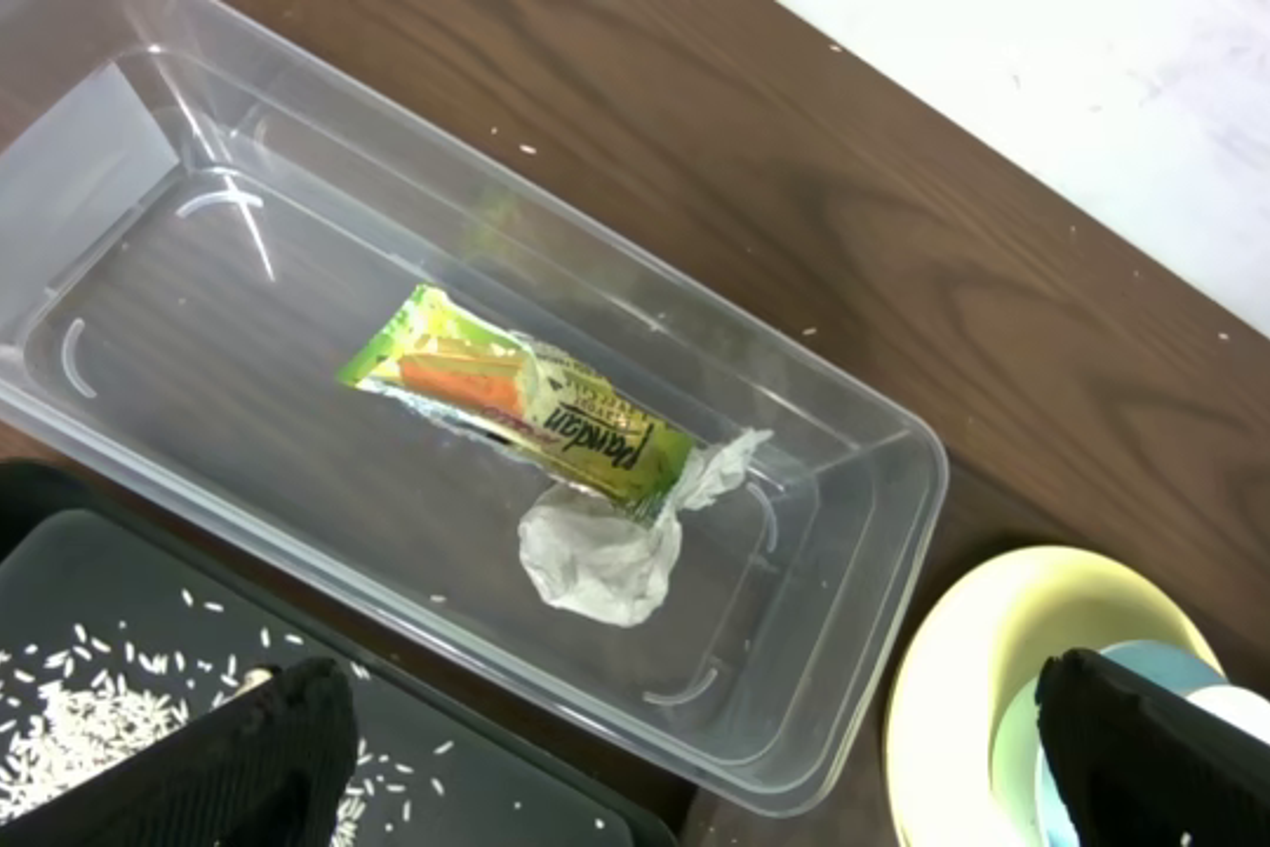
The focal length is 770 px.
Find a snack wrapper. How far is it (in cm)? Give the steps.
Position in the image: (523, 405)
Endpoints: (383, 330), (679, 479)
Size in the image = √((679 - 383)² + (479 - 330)²) = 331 px
Actual size ≈ 13.5 cm
Depth = focal length · actual size / size in the image = 770 · 13.5 / 331 = 31.4 cm
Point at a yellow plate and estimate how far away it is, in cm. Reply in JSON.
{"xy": [967, 683], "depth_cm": 33.5}
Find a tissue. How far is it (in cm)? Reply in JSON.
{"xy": [600, 554], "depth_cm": 28.8}
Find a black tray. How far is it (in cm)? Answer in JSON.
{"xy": [76, 615], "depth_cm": 26.5}
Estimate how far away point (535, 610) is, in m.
0.30
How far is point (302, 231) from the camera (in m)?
0.32
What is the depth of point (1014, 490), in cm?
38.2
